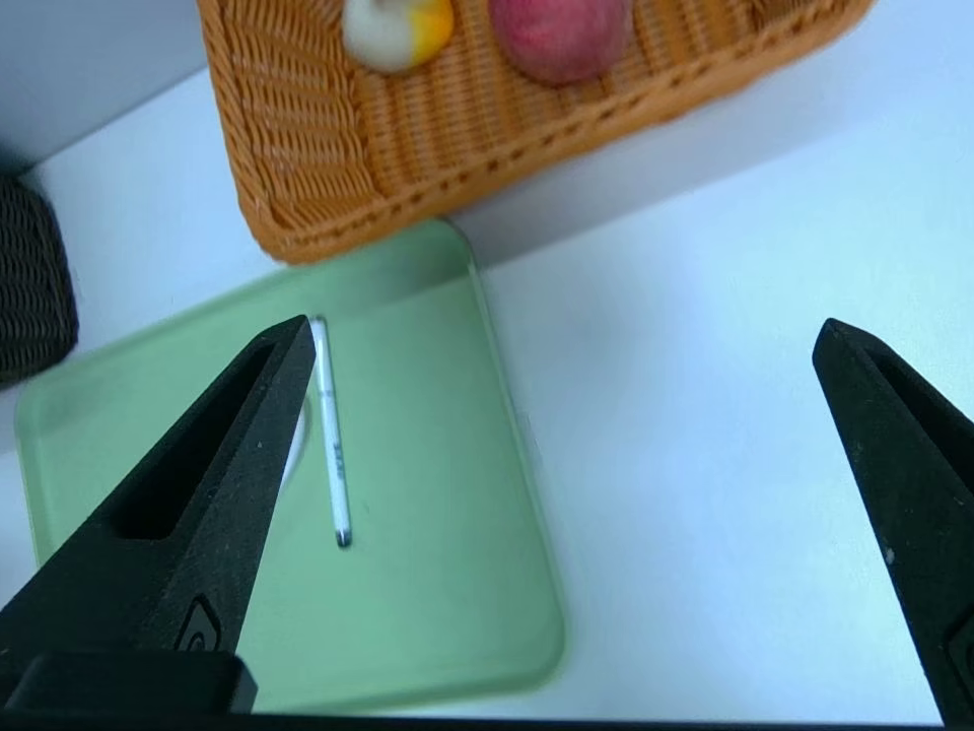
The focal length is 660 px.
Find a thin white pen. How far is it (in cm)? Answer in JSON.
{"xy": [330, 427], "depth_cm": 39.4}
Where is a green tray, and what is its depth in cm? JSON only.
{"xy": [411, 617], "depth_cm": 37.7}
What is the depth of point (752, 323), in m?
0.323
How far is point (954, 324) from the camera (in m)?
0.294
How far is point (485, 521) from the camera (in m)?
0.364
